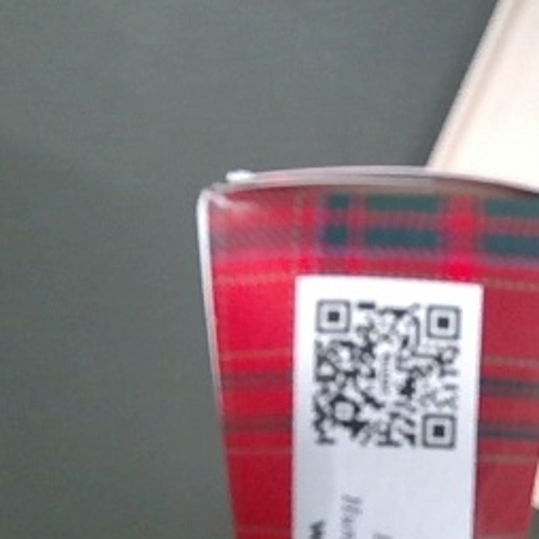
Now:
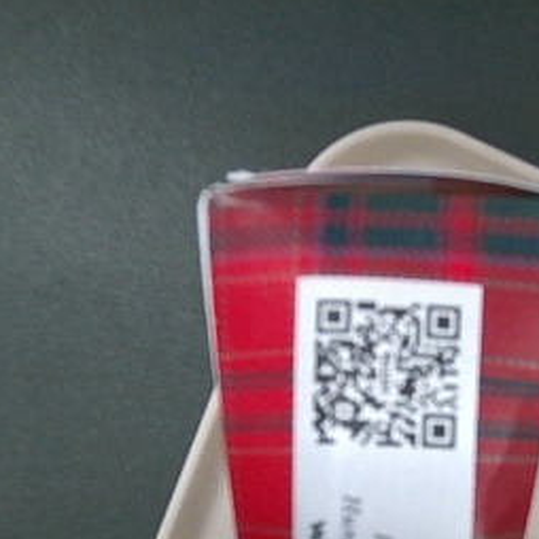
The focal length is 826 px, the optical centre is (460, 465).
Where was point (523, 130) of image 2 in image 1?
out of view
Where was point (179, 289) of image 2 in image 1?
[445, 7]
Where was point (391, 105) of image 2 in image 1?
out of view
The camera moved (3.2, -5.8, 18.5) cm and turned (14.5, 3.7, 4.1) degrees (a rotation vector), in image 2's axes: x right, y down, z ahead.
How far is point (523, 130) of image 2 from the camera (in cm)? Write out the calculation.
In image 1: out of view, so can't triangulate
Depth ≈ 22.7 cm
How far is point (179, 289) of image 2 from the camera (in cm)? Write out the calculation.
In image 1: (445, 7)
Lens distortion: small
With the camera's turn undone = (445, 7) rotated by (-14.5, -3.7, -4.1) degrees = (373, 254)
Disparity in x = 373 − 179 = 194 px
Pixels from centre = 373 − 460 = -87 px
Depth = (focal length × move right − pixels from centre × move ahead) / disparity = (826 × 3.2 − (-87) × 18.5) / 194 = (2643.2 − (-1609.5)) / 194 = 4252.7 / 194 = 21.9 cm
